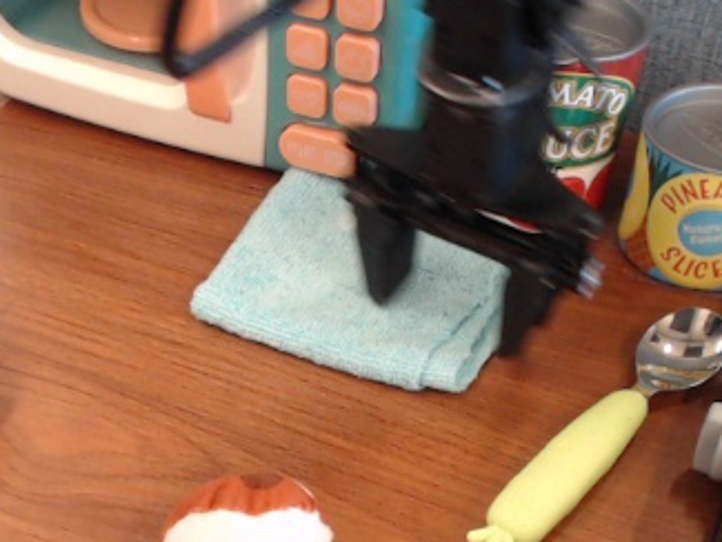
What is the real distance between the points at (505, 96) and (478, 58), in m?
0.015
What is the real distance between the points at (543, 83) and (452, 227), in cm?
6.0
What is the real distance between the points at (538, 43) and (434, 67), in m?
0.035
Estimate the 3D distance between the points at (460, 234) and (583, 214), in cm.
4.8
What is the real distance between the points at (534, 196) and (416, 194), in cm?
4.9
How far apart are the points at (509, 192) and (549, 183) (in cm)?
1.5
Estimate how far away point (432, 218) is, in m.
0.496
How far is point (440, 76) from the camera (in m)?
0.439
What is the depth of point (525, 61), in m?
0.441
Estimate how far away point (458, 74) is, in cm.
43.7
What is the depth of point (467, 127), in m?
0.450
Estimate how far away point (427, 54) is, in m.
0.447
